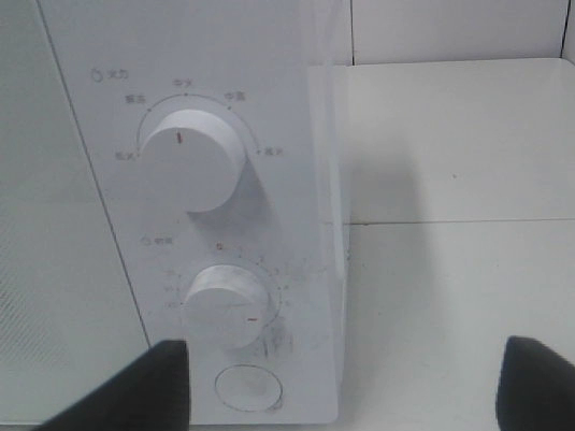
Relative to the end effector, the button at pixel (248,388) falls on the left.
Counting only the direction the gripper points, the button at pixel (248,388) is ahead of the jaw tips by 0.139 metres.
